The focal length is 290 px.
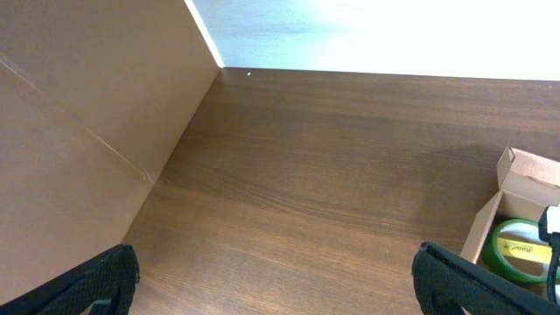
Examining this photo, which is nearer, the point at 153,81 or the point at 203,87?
the point at 153,81

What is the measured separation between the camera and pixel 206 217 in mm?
625

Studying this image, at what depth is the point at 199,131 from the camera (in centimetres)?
77.4

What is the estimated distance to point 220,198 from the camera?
0.643 metres

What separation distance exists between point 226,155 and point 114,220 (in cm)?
28.4

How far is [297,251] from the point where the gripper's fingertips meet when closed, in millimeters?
469

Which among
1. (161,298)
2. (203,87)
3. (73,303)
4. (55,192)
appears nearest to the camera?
(73,303)

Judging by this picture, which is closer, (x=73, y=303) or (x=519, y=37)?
(x=73, y=303)

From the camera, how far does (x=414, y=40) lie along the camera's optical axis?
25.17 inches

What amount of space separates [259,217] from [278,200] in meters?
0.053

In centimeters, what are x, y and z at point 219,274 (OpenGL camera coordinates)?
(-12.0, -22.6, -55.1)

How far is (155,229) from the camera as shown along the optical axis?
0.639 meters

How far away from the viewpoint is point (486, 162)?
0.549m

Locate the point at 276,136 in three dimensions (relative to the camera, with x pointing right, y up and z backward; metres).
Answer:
(-0.012, 0.053, -0.703)

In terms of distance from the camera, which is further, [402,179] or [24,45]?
[402,179]

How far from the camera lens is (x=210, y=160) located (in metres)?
0.710

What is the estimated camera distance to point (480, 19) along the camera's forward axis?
558 millimetres

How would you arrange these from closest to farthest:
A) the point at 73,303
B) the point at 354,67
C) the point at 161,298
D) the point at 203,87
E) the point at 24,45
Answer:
the point at 73,303 < the point at 24,45 < the point at 161,298 < the point at 354,67 < the point at 203,87

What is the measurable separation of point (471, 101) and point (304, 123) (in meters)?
0.378

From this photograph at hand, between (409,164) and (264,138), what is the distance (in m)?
0.336

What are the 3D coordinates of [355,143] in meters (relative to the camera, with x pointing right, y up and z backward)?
(0.168, 0.032, -0.640)

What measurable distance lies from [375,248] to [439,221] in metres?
0.125

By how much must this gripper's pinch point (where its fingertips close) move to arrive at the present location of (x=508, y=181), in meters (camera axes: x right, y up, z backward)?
(0.352, -0.002, -0.337)

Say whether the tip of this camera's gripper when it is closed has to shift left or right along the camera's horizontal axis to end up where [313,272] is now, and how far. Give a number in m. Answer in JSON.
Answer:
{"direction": "right", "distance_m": 0.060}

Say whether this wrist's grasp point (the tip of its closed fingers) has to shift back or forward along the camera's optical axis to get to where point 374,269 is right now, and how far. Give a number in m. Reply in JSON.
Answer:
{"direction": "forward", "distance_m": 0.397}

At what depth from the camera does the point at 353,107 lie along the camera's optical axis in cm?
69.8

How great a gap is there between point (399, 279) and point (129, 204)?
0.582 m
